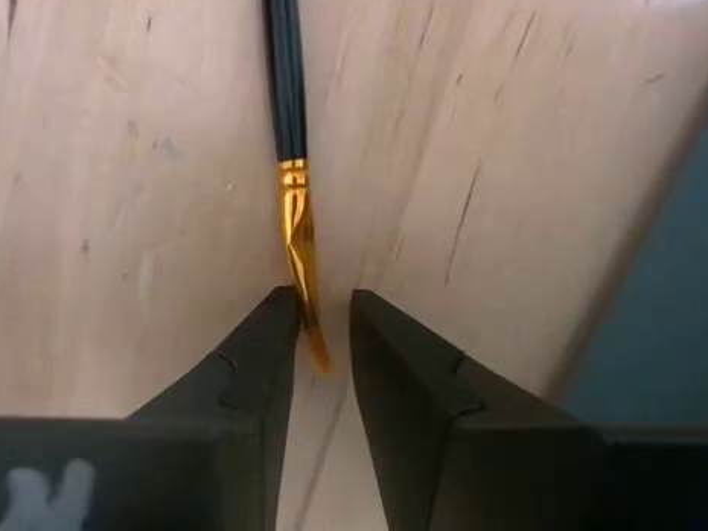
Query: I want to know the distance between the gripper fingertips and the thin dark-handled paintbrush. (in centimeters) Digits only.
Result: 6.2
